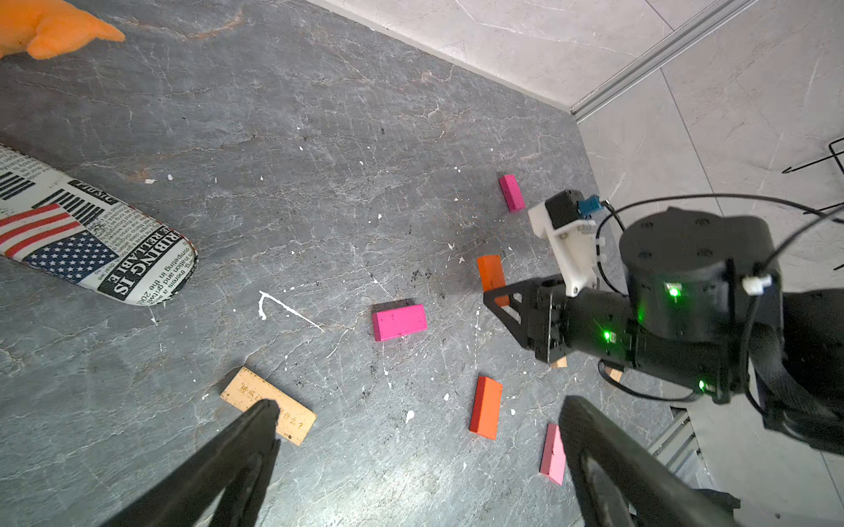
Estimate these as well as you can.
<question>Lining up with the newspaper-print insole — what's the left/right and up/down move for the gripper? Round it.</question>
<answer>left by 9 in / up by 0 in</answer>
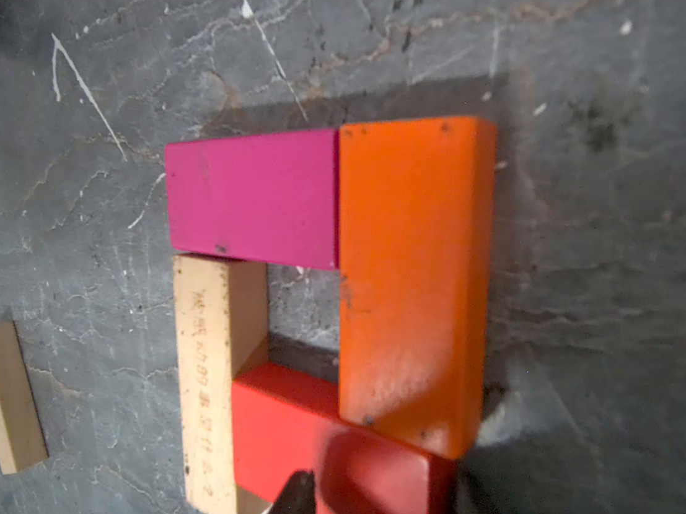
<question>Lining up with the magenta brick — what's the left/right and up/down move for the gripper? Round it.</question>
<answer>left by 1 in / up by 2 in</answer>
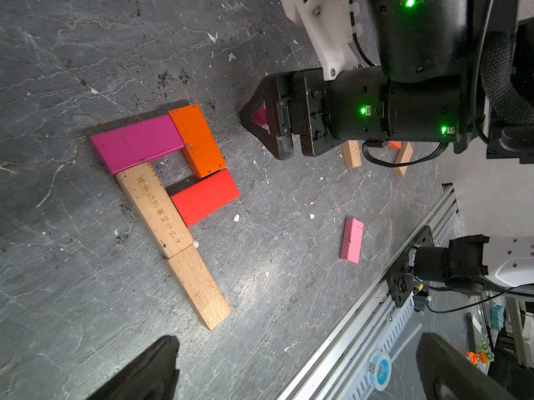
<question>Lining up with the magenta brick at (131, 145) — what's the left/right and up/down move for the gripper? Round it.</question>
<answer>left by 5 in / up by 2 in</answer>
